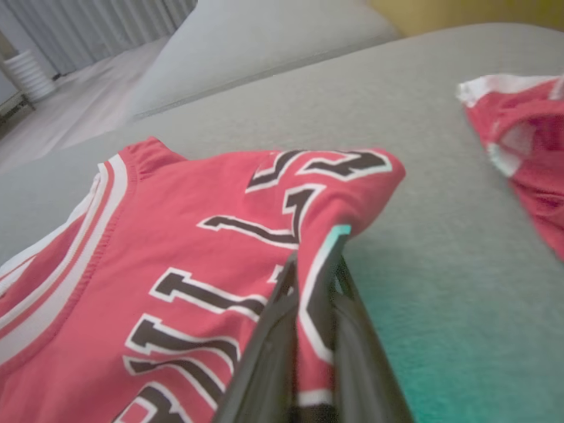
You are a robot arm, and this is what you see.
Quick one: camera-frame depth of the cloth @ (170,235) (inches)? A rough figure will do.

approximately 5 in

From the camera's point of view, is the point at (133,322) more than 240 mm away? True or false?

false

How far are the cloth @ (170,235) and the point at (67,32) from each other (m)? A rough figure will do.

approximately 4.19 m

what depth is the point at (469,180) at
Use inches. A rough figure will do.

approximately 6 in

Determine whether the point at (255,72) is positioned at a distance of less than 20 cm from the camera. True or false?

false

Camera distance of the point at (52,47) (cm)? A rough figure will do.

approximately 330 cm

